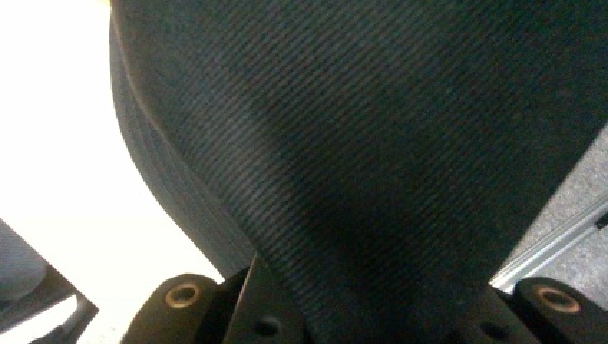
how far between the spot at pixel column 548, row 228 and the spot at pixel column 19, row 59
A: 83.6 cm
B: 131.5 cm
B

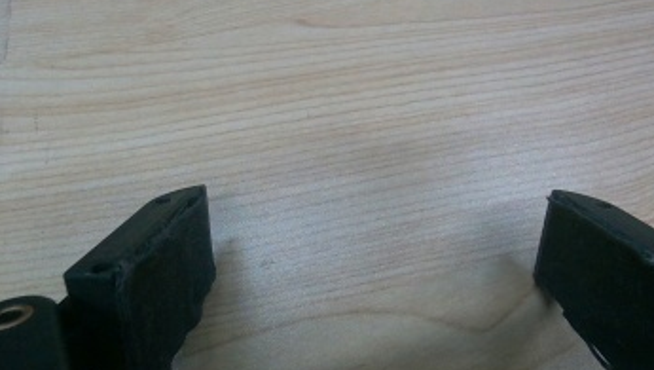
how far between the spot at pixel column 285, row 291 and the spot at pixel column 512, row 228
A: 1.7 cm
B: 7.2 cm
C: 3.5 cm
B

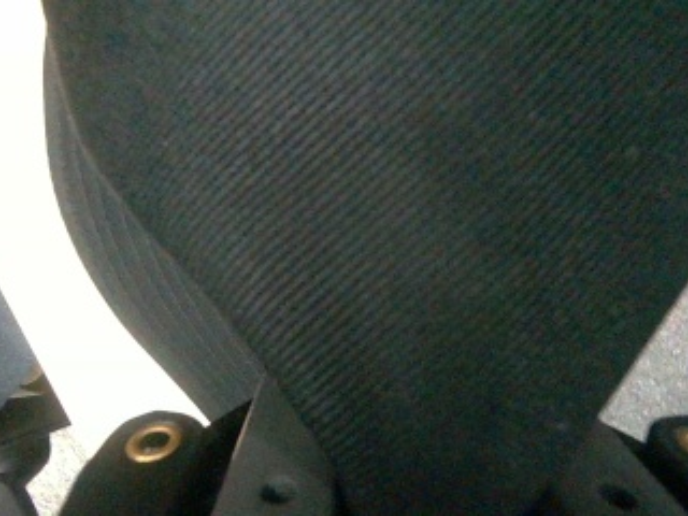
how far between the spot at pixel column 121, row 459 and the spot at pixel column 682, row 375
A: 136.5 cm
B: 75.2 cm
A

